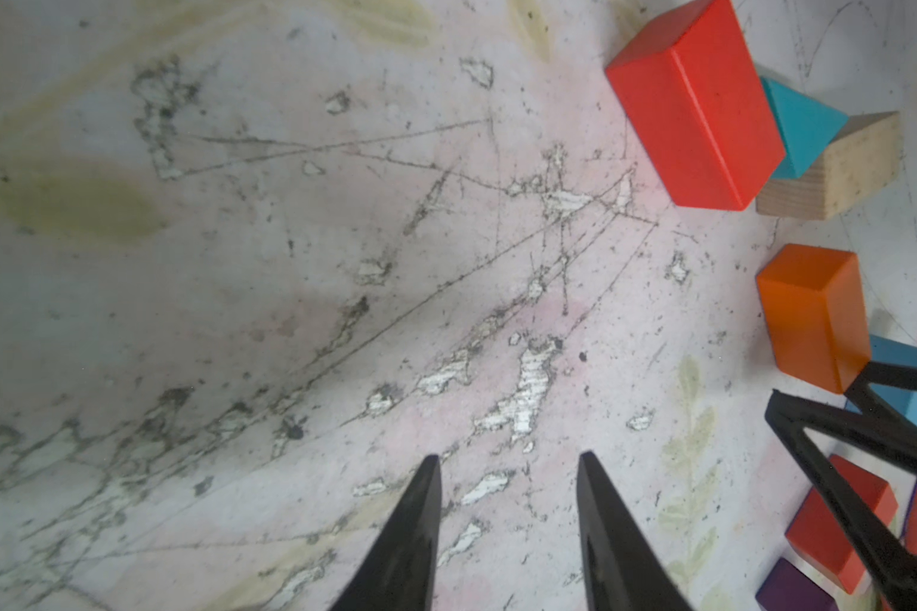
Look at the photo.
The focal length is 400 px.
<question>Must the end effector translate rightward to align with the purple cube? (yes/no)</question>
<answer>Yes.</answer>
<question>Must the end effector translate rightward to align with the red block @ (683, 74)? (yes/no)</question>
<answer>Yes.</answer>
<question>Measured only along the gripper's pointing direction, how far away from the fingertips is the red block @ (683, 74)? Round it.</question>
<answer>6 cm.</answer>
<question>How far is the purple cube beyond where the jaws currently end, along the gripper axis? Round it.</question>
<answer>6 cm.</answer>
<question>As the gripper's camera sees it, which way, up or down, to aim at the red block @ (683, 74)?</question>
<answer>Up.</answer>
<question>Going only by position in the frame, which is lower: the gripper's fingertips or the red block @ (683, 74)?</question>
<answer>The gripper's fingertips.</answer>
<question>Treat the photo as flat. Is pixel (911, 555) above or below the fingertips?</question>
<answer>Below.</answer>
